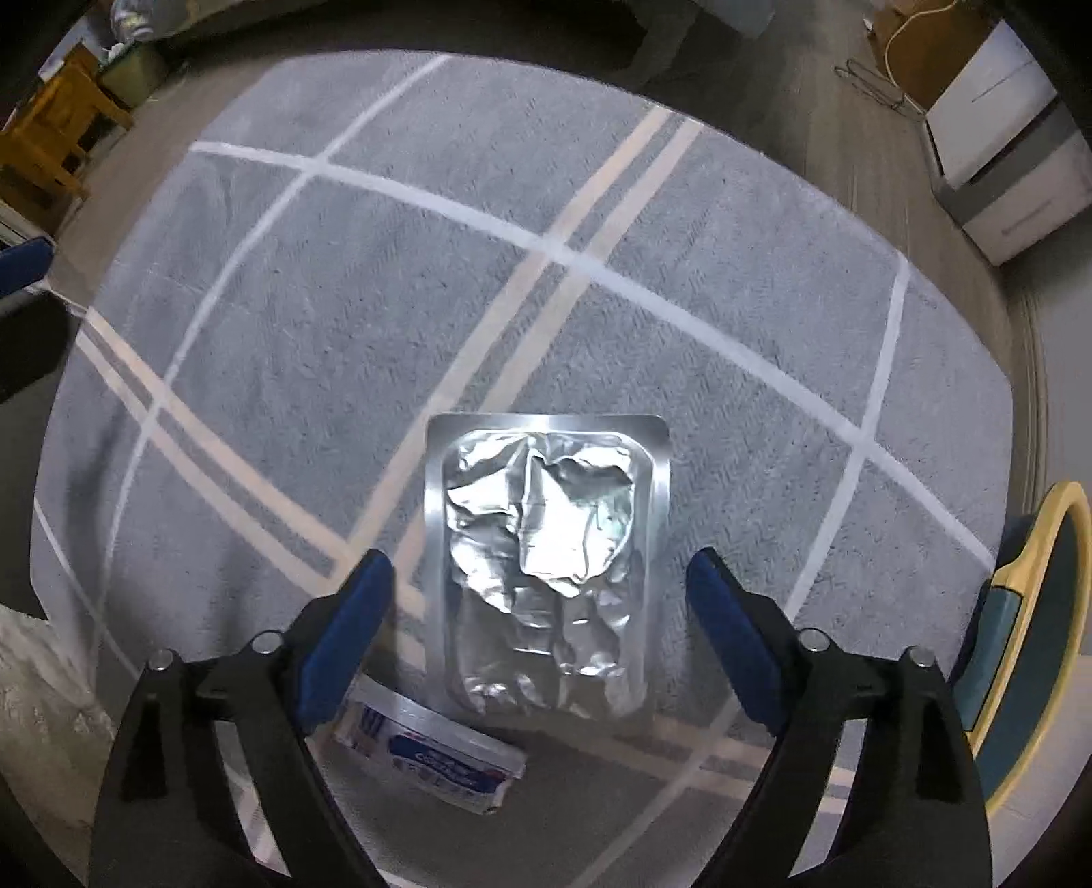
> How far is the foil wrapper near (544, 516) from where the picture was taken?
The camera is 112 mm from the foil wrapper near (544, 516).
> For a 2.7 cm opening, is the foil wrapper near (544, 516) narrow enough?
no
